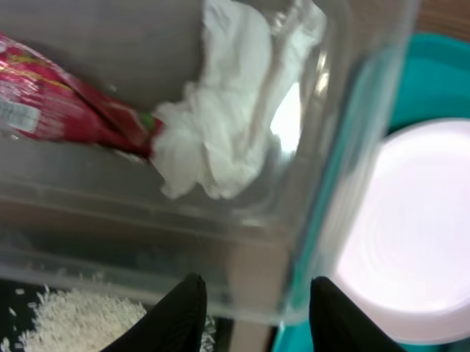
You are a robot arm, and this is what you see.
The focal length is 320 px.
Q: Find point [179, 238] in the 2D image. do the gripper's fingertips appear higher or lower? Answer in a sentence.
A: In the 2D image, the gripper's fingertips appear lower than point [179, 238].
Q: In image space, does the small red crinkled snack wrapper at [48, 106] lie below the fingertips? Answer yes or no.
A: No.
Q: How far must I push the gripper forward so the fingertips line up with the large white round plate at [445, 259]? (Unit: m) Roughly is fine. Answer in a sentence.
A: Along where the gripper points, the separation between its tips and the large white round plate at [445, 259] is 0.14 meters.
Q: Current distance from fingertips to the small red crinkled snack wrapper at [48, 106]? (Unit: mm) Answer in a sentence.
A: The Euclidean distance from the gripper fingertips to the small red crinkled snack wrapper at [48, 106] is 184 millimeters.
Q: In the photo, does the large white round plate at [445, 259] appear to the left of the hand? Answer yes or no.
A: No
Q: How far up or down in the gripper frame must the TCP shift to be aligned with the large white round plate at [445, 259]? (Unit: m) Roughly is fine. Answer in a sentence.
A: The up/down move of the end effector in its own frame that lines it up with the large white round plate at [445, 259] is 0.11 meters down.
